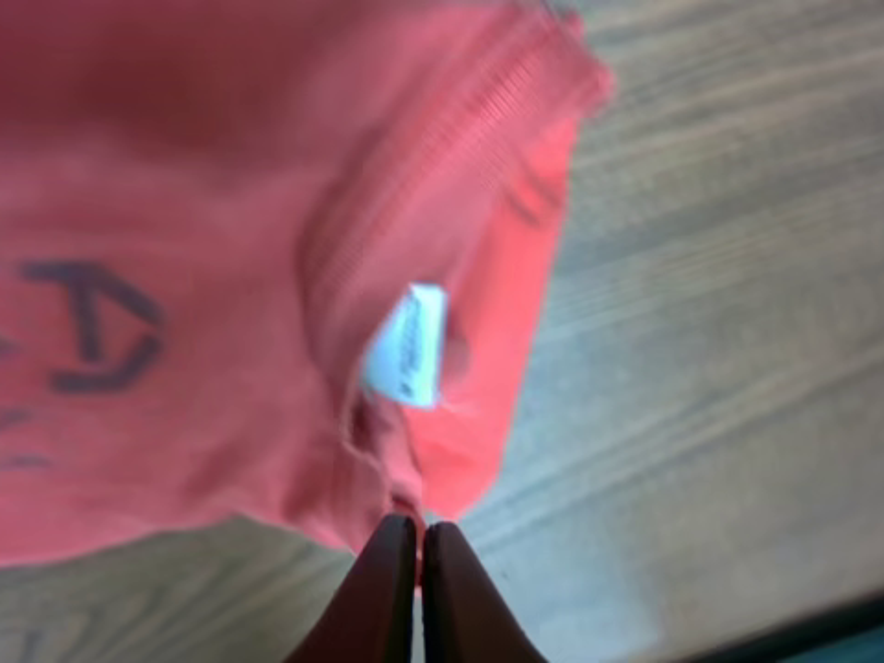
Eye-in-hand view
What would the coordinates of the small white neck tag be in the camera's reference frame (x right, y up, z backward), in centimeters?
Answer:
-0.5, -0.7, -14.6
